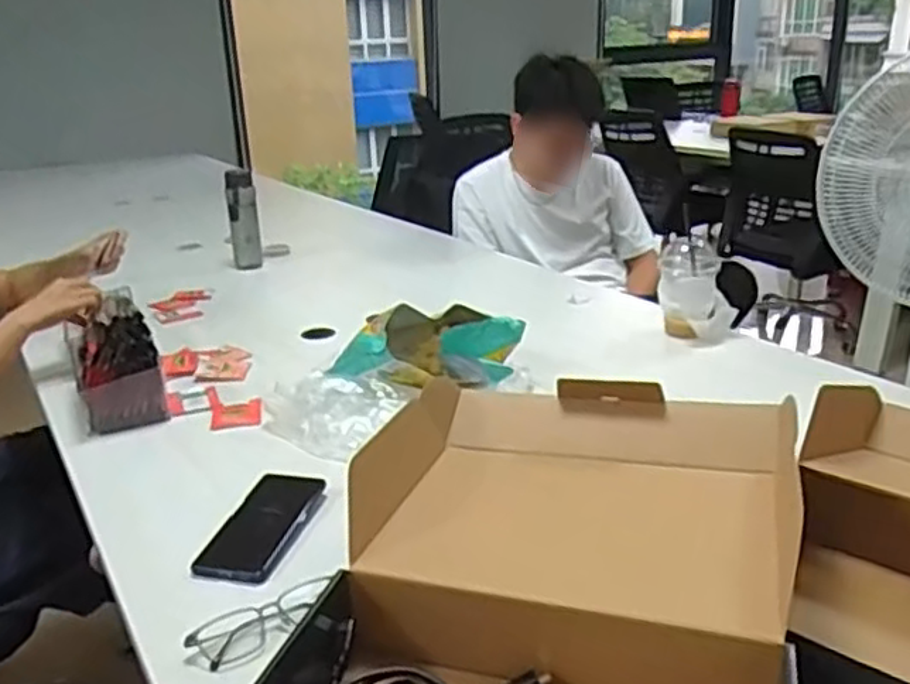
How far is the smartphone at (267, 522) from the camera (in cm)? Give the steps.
Edge pixels: (193, 575), (325, 481)
Physical span parallel to the image plane ≈ 16.8 cm
Span in the image = √((325 − 193)² + (575 − 481)²) = 162 px
Focal length ≈ 820 px
Depth = focal length × physical span ÷ span in the image = 820 × 16.8 ÷ 162 = 85.0 cm
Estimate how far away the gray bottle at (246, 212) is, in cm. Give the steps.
Edge pixels: (237, 168), (249, 269)
Physical span parallel to the image plane ≈ 22.2 cm
Span in the image = √((249 − 237)² + (269 − 168)²) = 102 px
Depth = focal length × physical span ÷ span in the image = 820 × 22.2 ÷ 102 = 178.5 cm
